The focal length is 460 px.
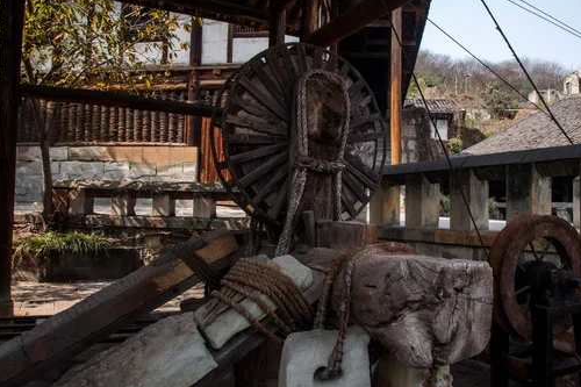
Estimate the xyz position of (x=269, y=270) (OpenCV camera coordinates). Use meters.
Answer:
(-0.10, 0.35, 2.12)

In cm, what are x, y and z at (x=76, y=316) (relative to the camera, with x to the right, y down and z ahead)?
(-113, 65, 248)

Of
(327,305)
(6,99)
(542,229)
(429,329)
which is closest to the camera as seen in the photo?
(429,329)

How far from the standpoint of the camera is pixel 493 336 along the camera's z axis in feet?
10.1

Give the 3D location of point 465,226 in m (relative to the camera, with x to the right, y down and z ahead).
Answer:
(1.70, 0.32, 4.42)

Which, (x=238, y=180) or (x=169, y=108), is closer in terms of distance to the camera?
(x=238, y=180)

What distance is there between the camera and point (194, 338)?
2076mm

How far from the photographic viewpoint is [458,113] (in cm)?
2619

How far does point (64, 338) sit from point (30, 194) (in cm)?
1213

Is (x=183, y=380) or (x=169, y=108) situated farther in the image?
(x=169, y=108)

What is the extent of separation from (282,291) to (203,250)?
114cm

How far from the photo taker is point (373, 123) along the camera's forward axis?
3.69 meters

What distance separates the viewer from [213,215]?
839cm

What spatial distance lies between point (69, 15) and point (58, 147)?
5293 mm

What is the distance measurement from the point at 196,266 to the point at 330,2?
6241mm

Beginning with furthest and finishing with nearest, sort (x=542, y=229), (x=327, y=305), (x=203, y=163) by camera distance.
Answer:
(x=203, y=163) → (x=542, y=229) → (x=327, y=305)

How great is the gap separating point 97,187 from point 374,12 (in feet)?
21.2

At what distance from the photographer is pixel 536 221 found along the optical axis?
2847mm

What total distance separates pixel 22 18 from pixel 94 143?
7835mm

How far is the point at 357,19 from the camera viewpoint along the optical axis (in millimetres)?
4232

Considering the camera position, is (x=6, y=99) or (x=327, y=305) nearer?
(x=327, y=305)

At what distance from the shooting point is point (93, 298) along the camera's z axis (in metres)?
2.68

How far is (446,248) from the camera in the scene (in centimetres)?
457
